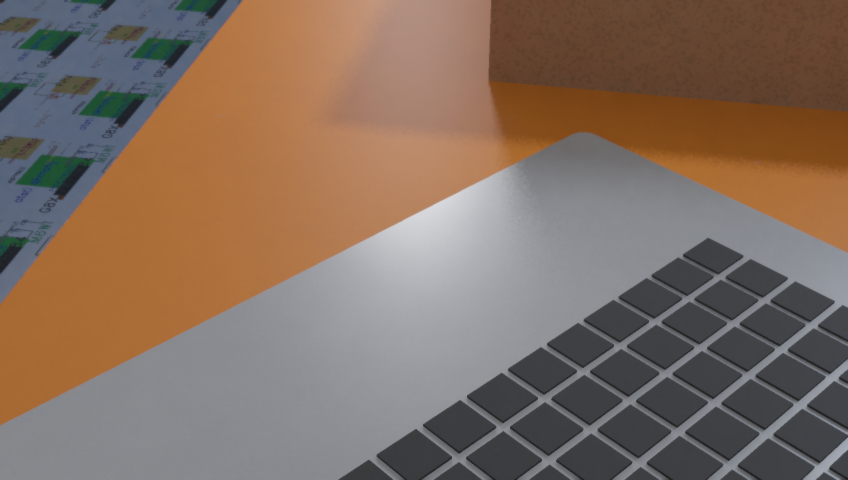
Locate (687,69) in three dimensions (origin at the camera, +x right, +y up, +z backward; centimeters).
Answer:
(12.8, 8.3, -54.2)

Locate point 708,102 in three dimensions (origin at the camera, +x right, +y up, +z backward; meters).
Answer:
(0.139, 0.067, -0.546)

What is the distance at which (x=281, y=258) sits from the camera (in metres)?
0.440

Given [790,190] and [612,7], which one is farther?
[612,7]

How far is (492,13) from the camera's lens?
0.545 metres

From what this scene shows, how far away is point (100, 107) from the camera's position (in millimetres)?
2309

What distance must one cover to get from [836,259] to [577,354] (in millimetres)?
117

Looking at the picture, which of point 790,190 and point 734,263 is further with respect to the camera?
point 790,190

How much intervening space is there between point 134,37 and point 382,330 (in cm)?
235.8

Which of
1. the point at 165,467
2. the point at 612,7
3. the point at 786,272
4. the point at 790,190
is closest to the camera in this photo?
the point at 165,467

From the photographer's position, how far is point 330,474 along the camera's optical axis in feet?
1.080

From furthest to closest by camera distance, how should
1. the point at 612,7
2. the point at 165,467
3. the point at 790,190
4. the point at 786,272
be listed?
the point at 612,7
the point at 790,190
the point at 786,272
the point at 165,467

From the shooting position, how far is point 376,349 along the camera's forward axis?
1.233 ft

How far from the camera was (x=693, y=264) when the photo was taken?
415 millimetres

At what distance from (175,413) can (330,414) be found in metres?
0.049

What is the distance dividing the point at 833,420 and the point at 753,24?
23.8cm

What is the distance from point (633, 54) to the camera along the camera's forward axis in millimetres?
543

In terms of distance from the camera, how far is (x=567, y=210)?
446 millimetres

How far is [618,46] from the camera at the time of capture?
54.2 cm

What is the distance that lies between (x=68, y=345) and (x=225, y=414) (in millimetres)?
81

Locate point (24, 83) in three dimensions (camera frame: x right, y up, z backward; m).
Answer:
(-0.860, 0.337, -2.399)

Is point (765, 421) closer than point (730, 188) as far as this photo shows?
Yes

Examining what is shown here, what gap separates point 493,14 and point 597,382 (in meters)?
0.242
